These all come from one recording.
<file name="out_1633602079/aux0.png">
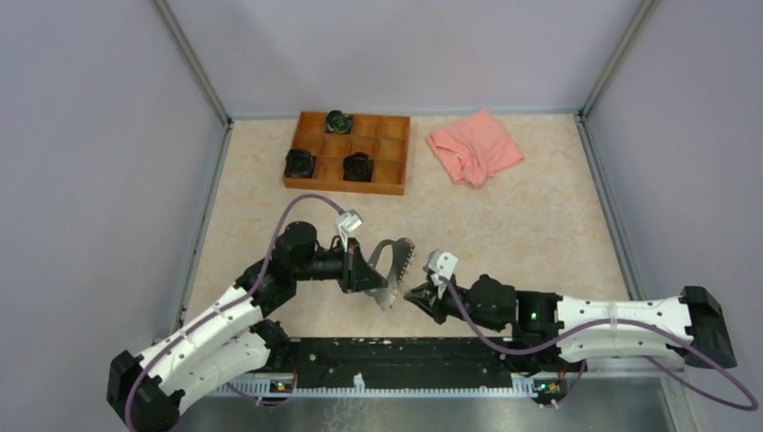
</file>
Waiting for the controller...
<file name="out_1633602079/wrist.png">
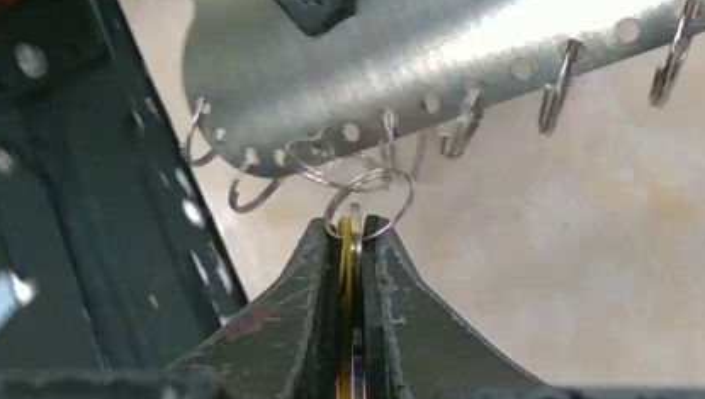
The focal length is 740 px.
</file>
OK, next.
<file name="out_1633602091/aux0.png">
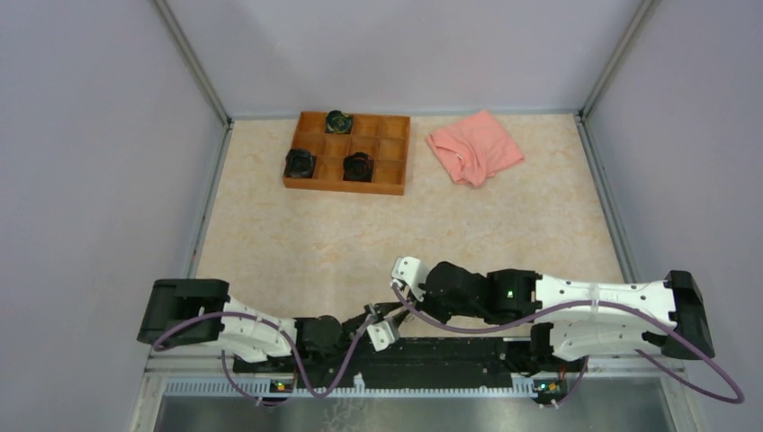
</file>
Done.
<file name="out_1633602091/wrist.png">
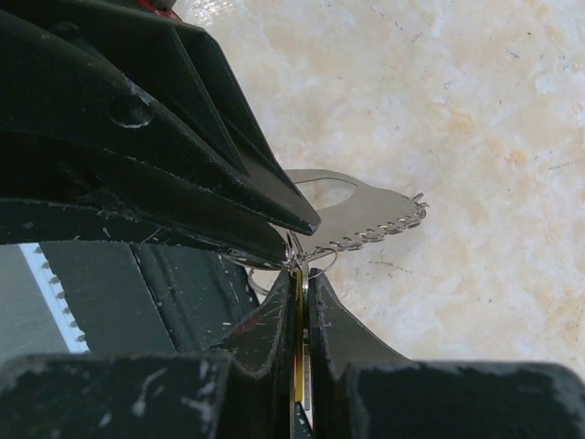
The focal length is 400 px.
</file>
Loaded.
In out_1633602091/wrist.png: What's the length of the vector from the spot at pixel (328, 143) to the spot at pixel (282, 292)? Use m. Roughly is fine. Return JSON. {"result_m": 0.17}
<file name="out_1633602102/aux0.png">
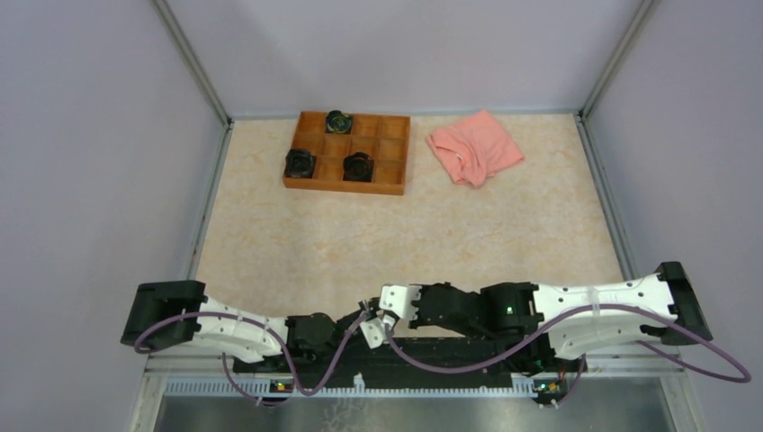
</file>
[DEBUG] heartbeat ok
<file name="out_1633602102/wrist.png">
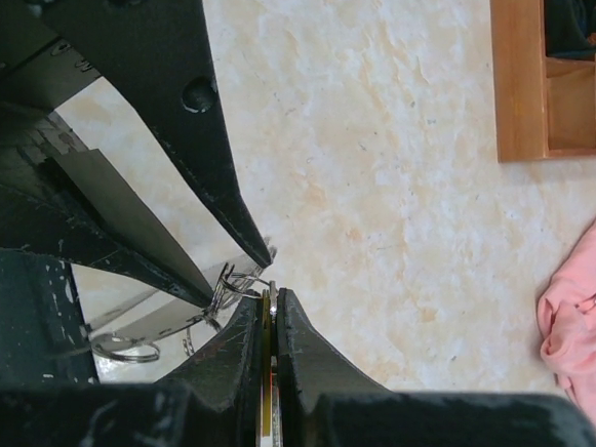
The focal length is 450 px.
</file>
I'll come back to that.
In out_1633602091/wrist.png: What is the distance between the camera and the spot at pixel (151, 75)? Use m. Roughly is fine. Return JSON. {"result_m": 0.12}
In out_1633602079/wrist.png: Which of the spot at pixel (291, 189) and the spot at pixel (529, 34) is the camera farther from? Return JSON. {"result": "spot at pixel (291, 189)"}
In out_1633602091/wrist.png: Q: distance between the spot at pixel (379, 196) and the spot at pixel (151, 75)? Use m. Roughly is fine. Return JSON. {"result_m": 0.18}
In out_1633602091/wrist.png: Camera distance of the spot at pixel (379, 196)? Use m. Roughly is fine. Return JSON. {"result_m": 0.27}
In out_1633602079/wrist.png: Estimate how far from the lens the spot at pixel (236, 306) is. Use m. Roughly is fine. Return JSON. {"result_m": 0.32}
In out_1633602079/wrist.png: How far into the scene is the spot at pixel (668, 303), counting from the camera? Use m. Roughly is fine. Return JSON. {"result_m": 0.30}
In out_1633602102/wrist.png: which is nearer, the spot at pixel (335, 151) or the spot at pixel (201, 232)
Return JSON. {"result": "spot at pixel (201, 232)"}
